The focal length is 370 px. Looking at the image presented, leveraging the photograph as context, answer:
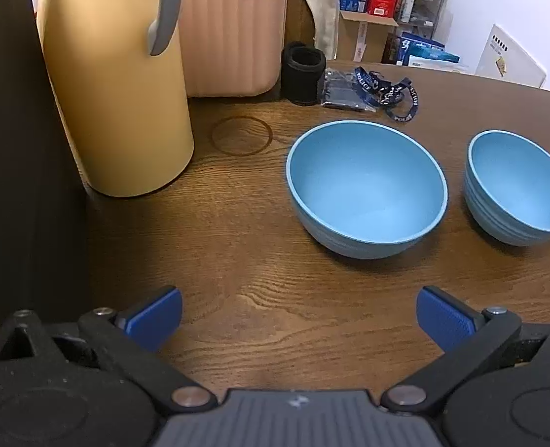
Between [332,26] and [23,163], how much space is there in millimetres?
642

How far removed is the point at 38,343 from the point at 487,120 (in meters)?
0.619

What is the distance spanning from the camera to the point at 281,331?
0.305 m

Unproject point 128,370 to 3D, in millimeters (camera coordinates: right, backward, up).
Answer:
(-31, -69, -31)

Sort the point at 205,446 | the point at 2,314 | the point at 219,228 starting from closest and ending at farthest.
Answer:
1. the point at 205,446
2. the point at 2,314
3. the point at 219,228

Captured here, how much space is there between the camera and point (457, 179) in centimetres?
42.1

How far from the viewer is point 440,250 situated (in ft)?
1.174

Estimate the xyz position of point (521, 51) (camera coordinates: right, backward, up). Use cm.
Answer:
(97.2, -110.2, 67.2)

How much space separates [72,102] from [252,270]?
228mm

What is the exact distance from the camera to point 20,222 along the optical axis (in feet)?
0.633

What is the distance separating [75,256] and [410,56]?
169.4 cm

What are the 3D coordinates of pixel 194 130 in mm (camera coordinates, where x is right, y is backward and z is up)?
(-104, -452, 118)

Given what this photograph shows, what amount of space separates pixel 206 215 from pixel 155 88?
13.7cm

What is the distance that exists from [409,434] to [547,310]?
15.06 inches

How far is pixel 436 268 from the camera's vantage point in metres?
0.345

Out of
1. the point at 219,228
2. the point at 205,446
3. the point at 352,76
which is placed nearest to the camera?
the point at 205,446

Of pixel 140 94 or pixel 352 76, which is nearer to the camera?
pixel 140 94

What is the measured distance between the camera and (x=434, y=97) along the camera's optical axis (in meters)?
0.529

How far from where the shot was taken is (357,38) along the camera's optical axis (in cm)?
177.0

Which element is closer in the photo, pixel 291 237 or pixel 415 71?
pixel 291 237

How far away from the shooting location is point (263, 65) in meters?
0.437

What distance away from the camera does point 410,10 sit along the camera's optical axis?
1726mm
